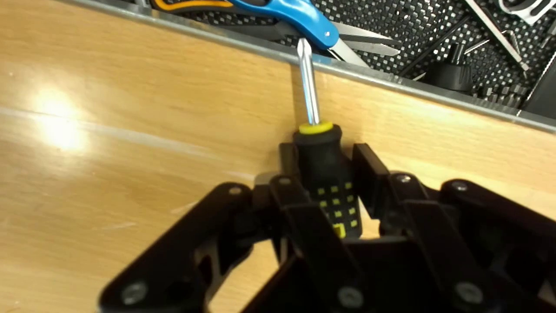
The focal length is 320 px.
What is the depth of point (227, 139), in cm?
16.4
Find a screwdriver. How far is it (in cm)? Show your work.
Location: (323, 163)
Opposite edges: (294, 144), (341, 135)
Size in the image = sqrt((341 - 294)**2 + (144 - 135)**2) = 48 px
Actual size ~ 2.2 cm
Distance from the camera = focal length * actual size / size in the image = 320 * 2.2 / 48 = 14.7 cm
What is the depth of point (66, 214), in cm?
18.5
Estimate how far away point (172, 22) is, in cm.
15.8
